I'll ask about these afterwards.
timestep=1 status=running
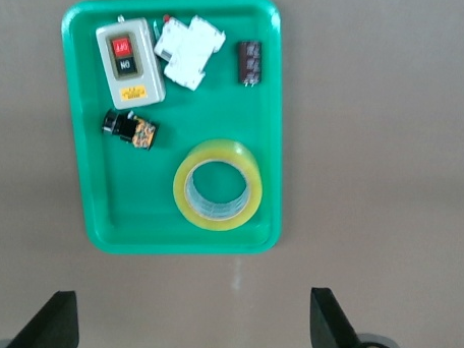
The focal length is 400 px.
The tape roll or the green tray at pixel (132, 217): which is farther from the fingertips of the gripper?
green tray
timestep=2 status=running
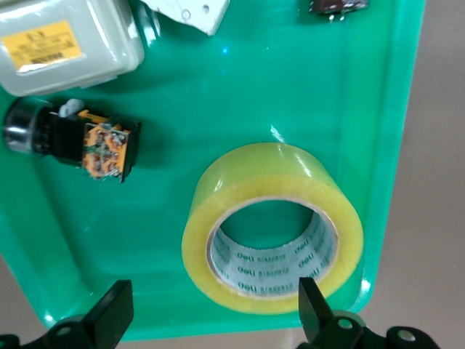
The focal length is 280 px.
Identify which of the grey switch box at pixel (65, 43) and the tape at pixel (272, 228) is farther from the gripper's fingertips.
grey switch box
